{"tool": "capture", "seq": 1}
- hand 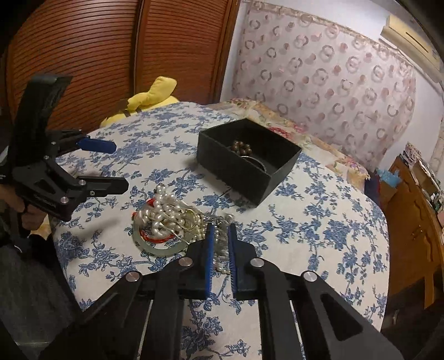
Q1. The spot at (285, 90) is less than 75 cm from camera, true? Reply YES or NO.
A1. NO

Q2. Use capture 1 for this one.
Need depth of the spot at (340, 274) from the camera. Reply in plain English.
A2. Looks like 17.0 cm.

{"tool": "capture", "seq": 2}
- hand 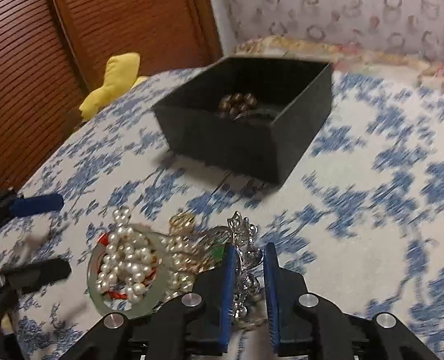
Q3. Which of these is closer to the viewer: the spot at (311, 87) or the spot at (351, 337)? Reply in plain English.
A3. The spot at (351, 337), I think.

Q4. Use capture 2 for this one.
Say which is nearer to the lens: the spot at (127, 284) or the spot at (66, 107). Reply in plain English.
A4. The spot at (127, 284) sits closer.

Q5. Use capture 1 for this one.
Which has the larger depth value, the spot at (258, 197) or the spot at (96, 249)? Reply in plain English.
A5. the spot at (258, 197)

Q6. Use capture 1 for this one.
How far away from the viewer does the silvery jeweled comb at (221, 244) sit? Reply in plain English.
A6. Around 18.0 cm.

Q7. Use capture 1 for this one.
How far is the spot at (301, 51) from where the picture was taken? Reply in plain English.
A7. Maybe 133.3 cm.

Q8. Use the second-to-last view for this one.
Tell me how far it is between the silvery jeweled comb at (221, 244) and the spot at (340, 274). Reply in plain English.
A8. Looks like 17.5 cm.

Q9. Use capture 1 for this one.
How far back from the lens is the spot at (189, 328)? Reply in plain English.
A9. Around 11.5 cm.

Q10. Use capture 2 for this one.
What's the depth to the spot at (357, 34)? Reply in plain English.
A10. Approximately 152.6 cm.

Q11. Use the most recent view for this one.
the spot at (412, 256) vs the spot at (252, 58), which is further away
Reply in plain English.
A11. The spot at (252, 58), by depth.

